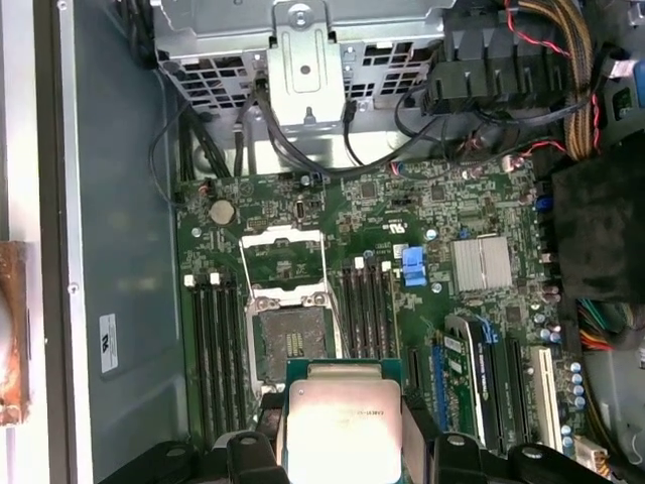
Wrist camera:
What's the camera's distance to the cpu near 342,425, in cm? 14.0
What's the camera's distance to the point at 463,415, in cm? 27.5
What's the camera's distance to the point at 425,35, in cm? 26.5
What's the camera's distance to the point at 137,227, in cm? 26.4
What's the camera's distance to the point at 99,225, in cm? 20.9
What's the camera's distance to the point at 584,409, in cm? 32.1
